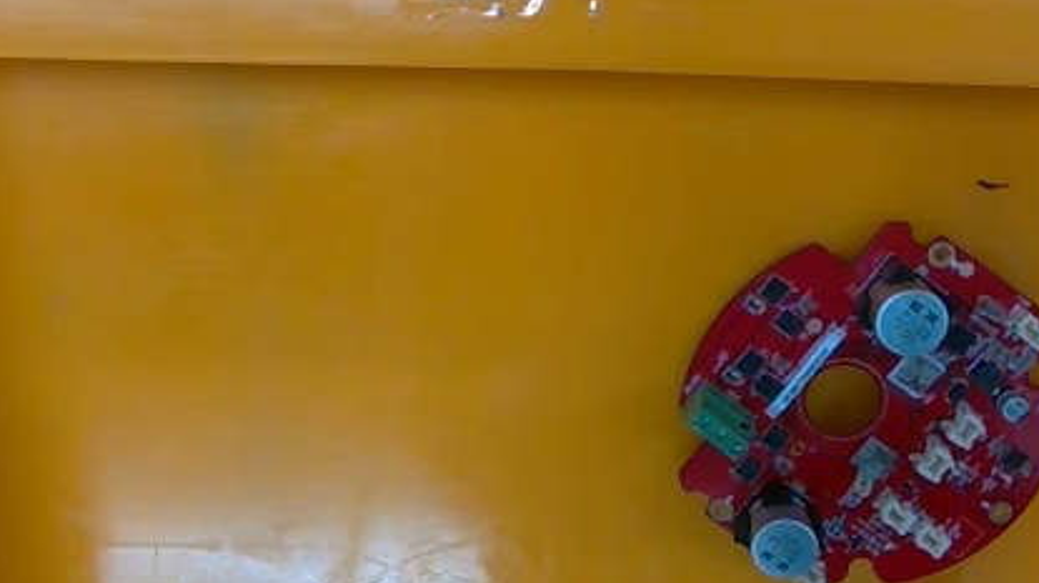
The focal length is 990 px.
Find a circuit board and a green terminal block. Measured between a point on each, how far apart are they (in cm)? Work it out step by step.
Circuit board: pixel (962, 436), depth ≈ 23.4 cm
Green terminal block: pixel (712, 414), depth ≈ 23.1 cm
Gap across the image ≈ 6.1 cm
Depth gap = 23.4 - 23.1 = 0.3 cm
Total distance = √(gap across the image² + depth gap²) = √(6.1² + 0.3²) = 6.1 cm
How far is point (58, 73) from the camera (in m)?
0.218
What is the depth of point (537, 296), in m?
0.239
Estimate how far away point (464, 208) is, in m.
0.231
